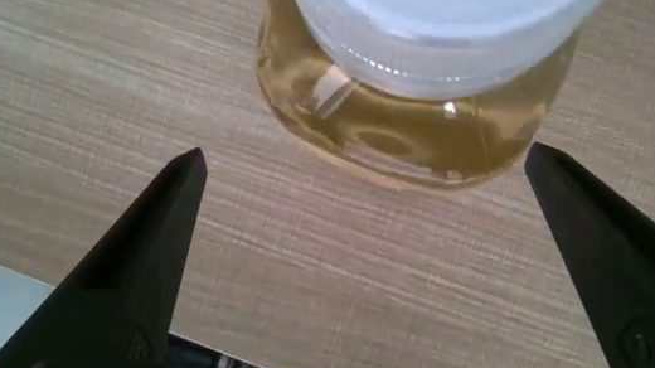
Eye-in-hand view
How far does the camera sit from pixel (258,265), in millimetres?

Somewhere near 219 millimetres.

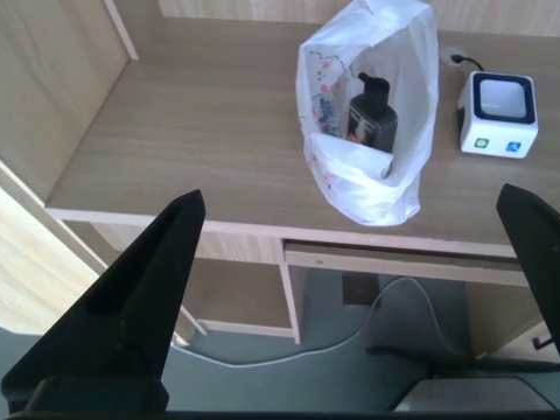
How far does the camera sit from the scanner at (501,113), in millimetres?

Somewhere near 531 millimetres.

